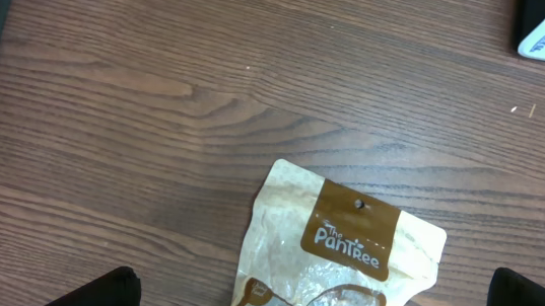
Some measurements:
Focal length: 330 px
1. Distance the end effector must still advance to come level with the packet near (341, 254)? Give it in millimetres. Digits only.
139
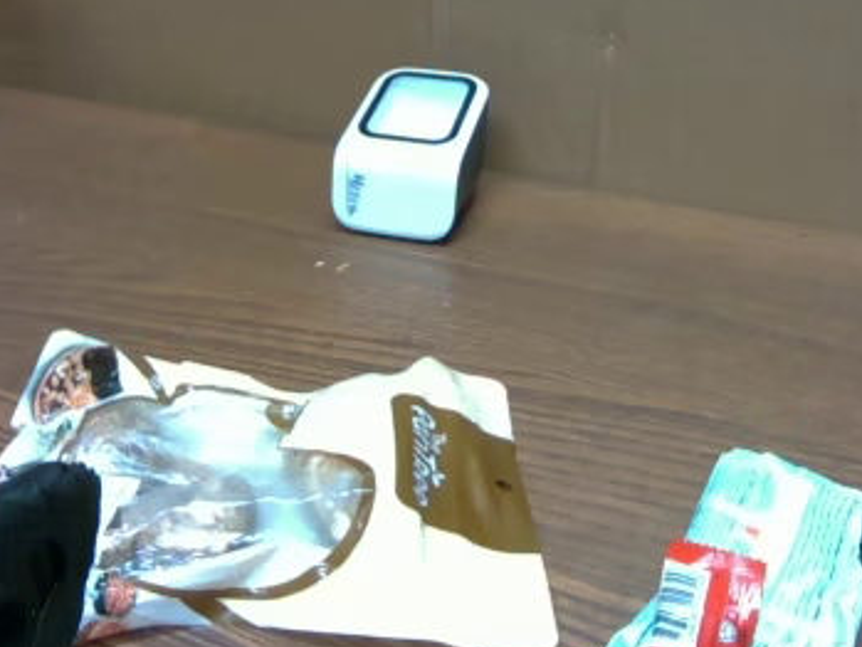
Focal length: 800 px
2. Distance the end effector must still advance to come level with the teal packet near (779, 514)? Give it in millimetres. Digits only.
158
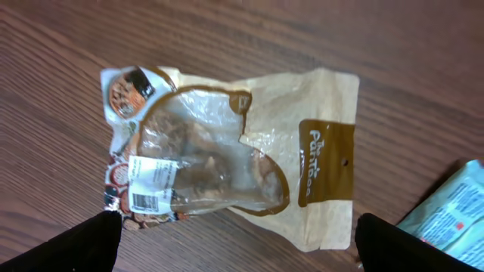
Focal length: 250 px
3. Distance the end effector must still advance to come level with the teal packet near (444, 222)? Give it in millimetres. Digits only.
80
